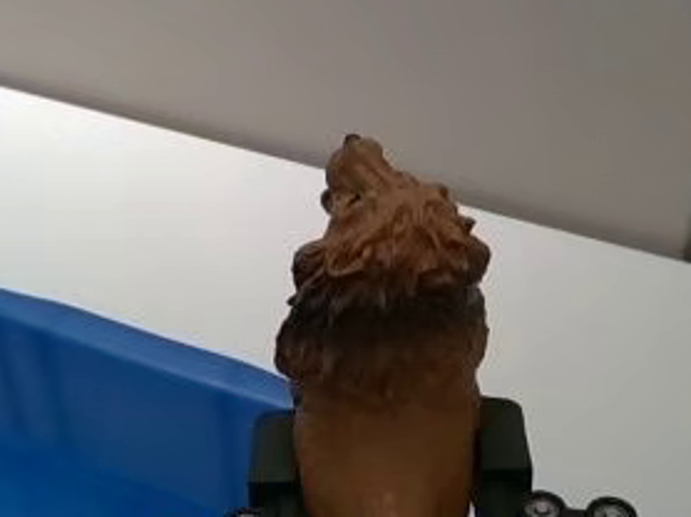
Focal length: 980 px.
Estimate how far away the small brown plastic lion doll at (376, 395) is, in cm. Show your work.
Actual size ≈ 3.0 cm
Edge pixels: (293, 386), (476, 406)
Apparent size = √((476 - 293)² + (406 - 386)²) = 184 px
Depth = focal length · actual size / apparent size = 980 · 3.0 / 184 = 16.0 cm
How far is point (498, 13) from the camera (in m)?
0.48
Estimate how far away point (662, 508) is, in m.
0.38
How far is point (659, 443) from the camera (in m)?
0.40
